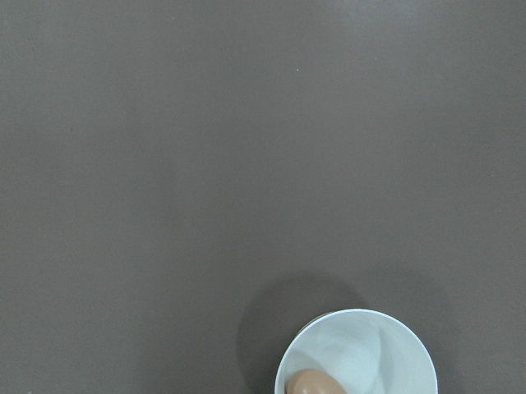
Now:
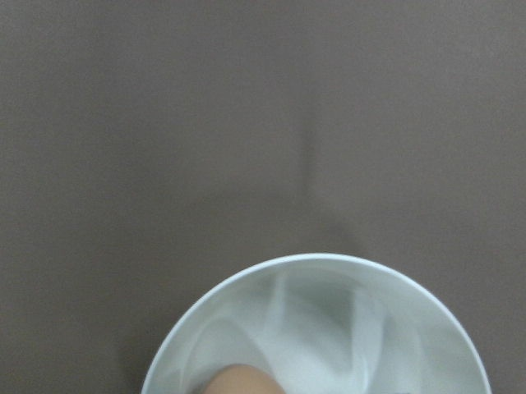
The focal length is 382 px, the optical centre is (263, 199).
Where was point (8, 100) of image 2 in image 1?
[159, 258]
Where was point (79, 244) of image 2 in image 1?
[212, 326]
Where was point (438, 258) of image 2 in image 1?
[400, 291]
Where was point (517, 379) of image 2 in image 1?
[456, 347]
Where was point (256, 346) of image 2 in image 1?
[316, 359]
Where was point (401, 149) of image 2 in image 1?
[368, 239]
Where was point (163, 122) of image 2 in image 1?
[242, 252]
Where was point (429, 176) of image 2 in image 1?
[386, 249]
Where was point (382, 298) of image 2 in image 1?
[375, 321]
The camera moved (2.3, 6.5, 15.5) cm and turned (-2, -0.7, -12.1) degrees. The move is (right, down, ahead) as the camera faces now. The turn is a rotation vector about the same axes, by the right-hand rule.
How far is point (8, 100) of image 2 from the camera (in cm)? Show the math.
In image 1: (159, 258)
Lens distortion: small
Corrected for the turn = (159, 258) rotated by (2, 0.7, 12.1) degrees = (156, 222)
Disparity in x = 156 - 8 = 148 px
Pixels from centre = 156 - 263 = -107 px
Depth = (focal length * move right - pixels from centre * move ahead) / disparity = (382 * 2.3 - (-107) * 15.5) / 148 = (878.6 - (-1658.5)) / 148 = 2537.1 / 148 = 17.1 cm
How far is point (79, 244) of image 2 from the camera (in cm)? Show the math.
In image 1: (212, 326)
Lens distortion: small
Corrected for the turn = (212, 326) rotated by (2, 0.7, 12.1) degrees = (193, 298)
Disparity in x = 193 - 79 = 114 px
Pixels from centre = 193 - 263 = -70 px
Depth = (focal length * move right - pixels from centre * move ahead) / disparity = (382 * 2.3 - (-70) * 15.5) / 114 = (878.6 - (-1085)) / 114 = 1963.6 / 114 = 17.2 cm
